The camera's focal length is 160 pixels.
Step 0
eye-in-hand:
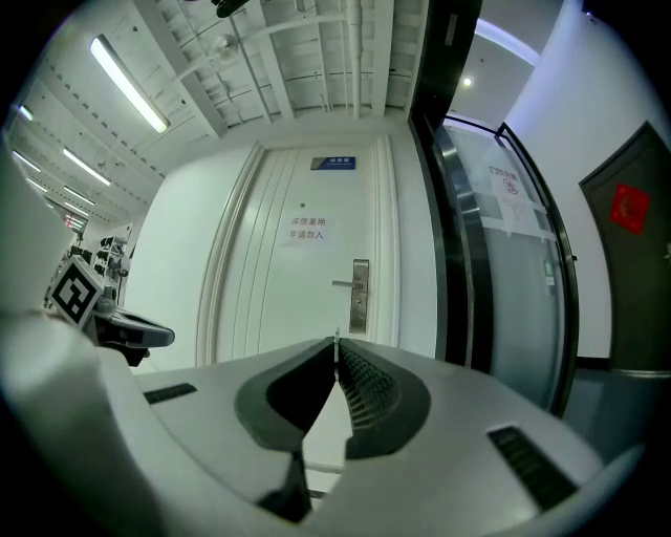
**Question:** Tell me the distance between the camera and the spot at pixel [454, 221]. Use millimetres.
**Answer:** 633 millimetres

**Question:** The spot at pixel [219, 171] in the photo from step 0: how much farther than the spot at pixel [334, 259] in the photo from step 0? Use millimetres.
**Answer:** 279 millimetres

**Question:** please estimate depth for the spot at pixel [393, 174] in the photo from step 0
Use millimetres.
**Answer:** 881 millimetres

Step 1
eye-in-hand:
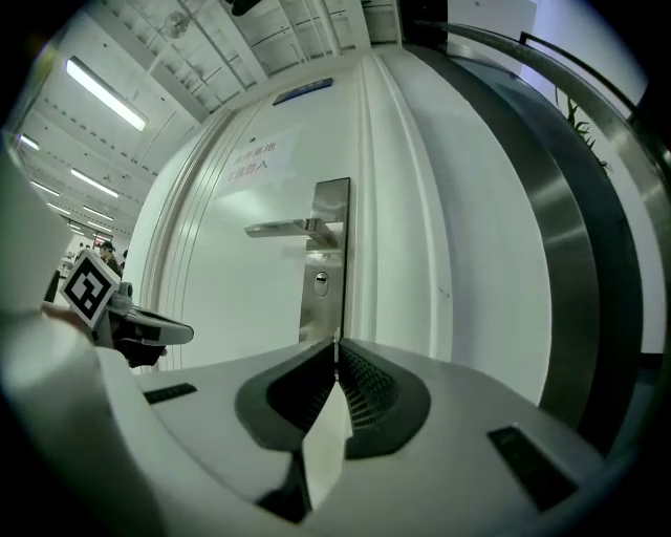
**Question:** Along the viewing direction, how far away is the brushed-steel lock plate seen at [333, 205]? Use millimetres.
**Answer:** 284 millimetres

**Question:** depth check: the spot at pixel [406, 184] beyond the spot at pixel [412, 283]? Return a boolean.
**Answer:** true

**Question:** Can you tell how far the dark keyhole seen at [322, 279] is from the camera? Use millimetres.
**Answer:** 251 millimetres

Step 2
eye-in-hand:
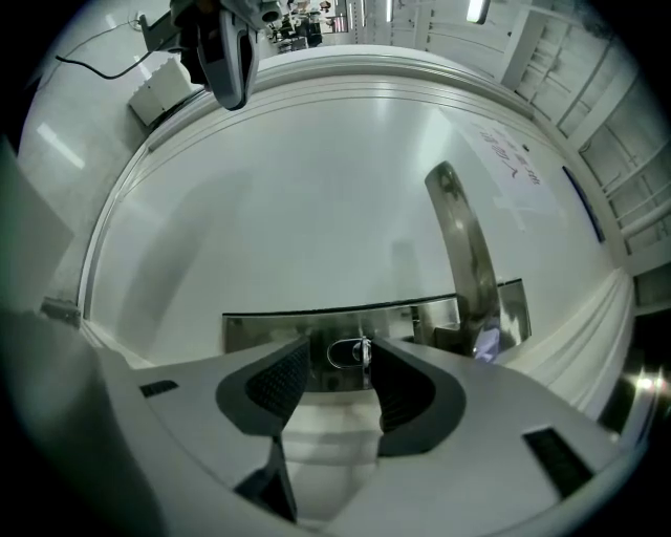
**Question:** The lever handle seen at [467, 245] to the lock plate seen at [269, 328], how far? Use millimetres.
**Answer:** 170 millimetres

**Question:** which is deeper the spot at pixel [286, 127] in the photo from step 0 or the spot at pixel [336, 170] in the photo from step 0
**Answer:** the spot at pixel [286, 127] in the photo from step 0

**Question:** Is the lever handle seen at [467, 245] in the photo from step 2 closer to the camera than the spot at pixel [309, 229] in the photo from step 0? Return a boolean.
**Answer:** true

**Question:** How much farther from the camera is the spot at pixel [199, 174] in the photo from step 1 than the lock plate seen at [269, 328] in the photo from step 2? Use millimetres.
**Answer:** 445 millimetres

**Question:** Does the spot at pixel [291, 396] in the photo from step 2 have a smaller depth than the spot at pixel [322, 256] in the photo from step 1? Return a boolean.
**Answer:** true

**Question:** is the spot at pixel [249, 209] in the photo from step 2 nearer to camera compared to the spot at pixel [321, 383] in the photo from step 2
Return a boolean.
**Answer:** false

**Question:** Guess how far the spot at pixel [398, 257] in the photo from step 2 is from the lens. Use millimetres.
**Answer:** 153 millimetres

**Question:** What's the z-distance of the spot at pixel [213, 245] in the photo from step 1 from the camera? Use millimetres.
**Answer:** 377 millimetres

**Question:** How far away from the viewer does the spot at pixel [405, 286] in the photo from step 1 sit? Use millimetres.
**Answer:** 181 millimetres

